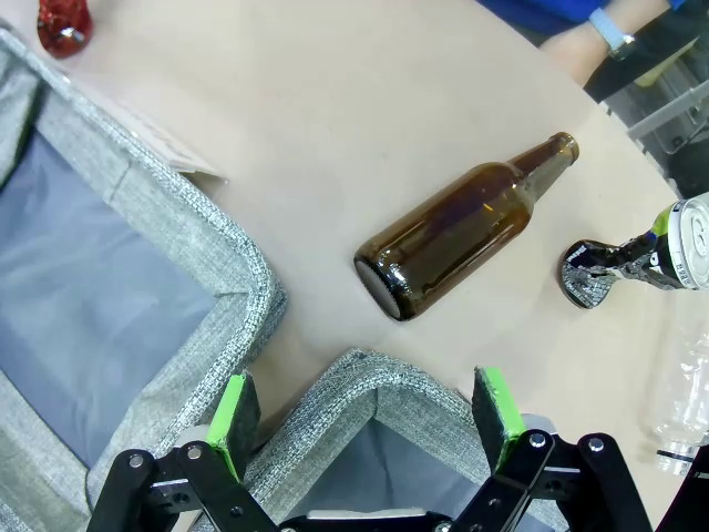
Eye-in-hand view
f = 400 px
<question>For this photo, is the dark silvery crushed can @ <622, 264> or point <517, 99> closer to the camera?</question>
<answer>That would be the dark silvery crushed can @ <622, 264>.</answer>
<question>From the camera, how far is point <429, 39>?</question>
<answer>About 29.7 centimeters from the camera.</answer>
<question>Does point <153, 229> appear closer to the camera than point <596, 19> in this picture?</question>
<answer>Yes.</answer>
